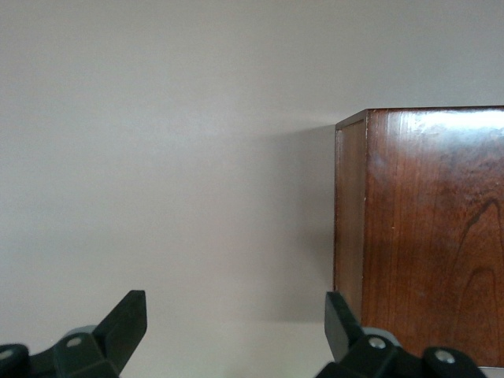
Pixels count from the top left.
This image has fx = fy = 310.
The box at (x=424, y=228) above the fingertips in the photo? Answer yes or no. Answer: Yes
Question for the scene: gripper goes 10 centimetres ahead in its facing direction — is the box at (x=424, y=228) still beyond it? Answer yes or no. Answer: Yes
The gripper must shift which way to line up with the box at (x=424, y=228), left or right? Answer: Right
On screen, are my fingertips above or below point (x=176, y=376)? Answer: Above
